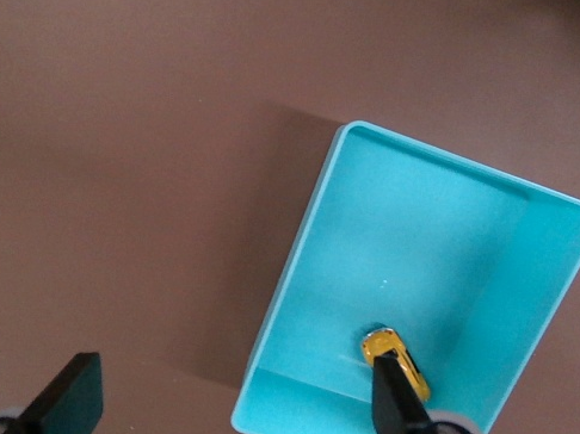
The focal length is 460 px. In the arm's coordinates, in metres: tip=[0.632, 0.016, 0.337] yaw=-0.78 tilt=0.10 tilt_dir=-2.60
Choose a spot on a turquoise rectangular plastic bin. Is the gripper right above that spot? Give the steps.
Turquoise rectangular plastic bin: at (426, 243)
Spot straight below the gripper: (265, 188)
Gap right in the image: about 0.175 m
Gap up in the image: about -0.063 m
Image right, in the arm's axes = (cos(yaw), sin(yaw)) = (cos(-0.78), sin(-0.78)) = (0.711, -0.703)
Image up, in the arm's axes = (-sin(yaw), cos(yaw)) = (0.703, 0.711)
Move = gap right * image right + gap up * image up = 0.175 * (0.711, -0.703) + (-0.063) * (0.703, 0.711) = (0.080, -0.168) m
New position = tip + move = (0.632, 0.016) + (0.080, -0.168) = (0.712, -0.152) m
Length of the move = sqrt(0.080^2 + (-0.168)^2) = 0.186 m
Lined up (within 0.02 m)? 0.186 >= 0.02, so no
